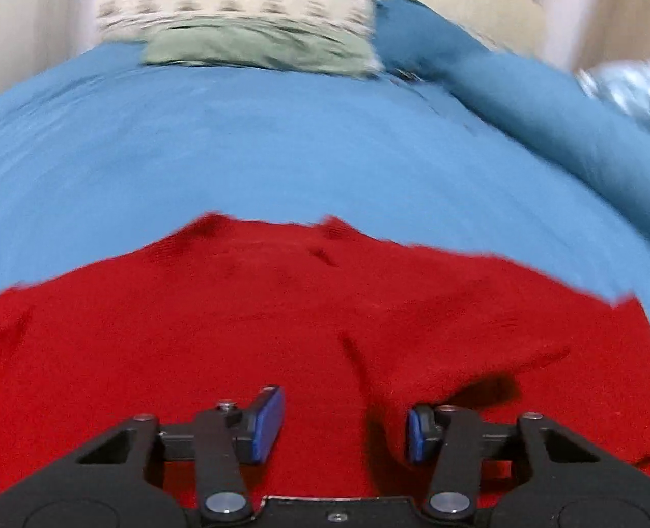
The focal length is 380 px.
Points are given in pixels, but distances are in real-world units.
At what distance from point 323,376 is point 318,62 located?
0.92 m

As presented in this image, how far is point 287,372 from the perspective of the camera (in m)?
0.15

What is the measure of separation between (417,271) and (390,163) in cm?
24.2

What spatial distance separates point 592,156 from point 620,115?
135 mm

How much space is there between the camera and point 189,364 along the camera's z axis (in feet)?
0.50

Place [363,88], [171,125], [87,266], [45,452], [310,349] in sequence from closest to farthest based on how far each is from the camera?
1. [45,452]
2. [310,349]
3. [87,266]
4. [171,125]
5. [363,88]

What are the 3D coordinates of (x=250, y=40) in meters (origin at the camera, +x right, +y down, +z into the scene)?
(-0.193, -0.575, 0.828)

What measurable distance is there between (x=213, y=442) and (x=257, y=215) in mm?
223

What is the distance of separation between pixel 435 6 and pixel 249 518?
60.99 inches

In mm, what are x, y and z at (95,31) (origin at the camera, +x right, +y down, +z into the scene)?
(-849, -891, 1005)

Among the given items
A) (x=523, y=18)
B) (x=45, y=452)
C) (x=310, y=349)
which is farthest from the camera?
(x=523, y=18)

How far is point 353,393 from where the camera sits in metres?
0.14

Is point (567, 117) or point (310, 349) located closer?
point (310, 349)

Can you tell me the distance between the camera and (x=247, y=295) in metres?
0.20

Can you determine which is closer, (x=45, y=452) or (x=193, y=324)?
(x=45, y=452)

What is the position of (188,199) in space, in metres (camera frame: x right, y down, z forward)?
(-0.110, -0.054, 0.289)

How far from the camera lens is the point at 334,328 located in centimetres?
17.5

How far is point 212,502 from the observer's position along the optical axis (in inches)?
2.22

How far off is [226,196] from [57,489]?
0.890 feet

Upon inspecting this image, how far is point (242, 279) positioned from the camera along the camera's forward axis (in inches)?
8.30

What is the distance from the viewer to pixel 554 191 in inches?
19.47

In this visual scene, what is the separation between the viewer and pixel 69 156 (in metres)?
0.32
